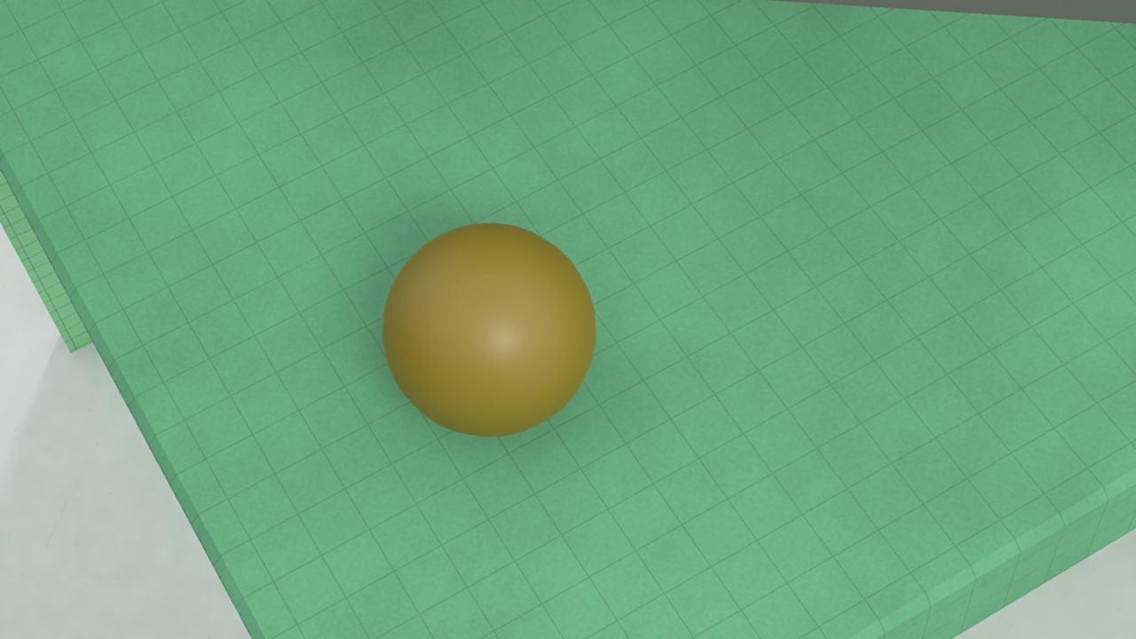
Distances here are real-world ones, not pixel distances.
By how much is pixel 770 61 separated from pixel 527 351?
0.11 metres

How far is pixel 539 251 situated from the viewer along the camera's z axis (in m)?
0.36

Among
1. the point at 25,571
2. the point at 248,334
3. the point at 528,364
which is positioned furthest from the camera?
the point at 25,571

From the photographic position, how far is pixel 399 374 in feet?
1.17

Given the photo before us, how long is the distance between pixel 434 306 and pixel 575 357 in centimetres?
2.7

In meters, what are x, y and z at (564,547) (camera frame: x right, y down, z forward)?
(-0.001, 0.042, 0.364)

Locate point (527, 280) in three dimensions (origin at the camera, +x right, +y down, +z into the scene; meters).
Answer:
(-0.007, -0.007, 0.350)

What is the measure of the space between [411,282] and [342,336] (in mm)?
41

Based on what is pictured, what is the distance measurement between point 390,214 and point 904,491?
0.12 metres

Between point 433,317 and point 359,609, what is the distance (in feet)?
0.18

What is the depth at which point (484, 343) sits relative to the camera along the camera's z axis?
0.35 meters

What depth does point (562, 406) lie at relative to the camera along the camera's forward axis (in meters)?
0.36

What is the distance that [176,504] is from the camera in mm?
1369

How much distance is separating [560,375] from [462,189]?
2.70 inches

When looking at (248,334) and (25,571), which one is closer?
(248,334)

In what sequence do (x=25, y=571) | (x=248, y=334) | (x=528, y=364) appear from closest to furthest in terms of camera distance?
(x=528, y=364) → (x=248, y=334) → (x=25, y=571)

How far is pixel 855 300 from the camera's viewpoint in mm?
388

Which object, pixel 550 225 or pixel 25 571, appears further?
pixel 25 571

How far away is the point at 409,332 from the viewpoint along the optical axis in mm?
352

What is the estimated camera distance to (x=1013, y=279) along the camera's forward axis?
1.275 ft

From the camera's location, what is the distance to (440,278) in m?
0.35

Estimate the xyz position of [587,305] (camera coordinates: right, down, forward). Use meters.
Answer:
(0.003, -0.003, 0.359)

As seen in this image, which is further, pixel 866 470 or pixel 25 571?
pixel 25 571
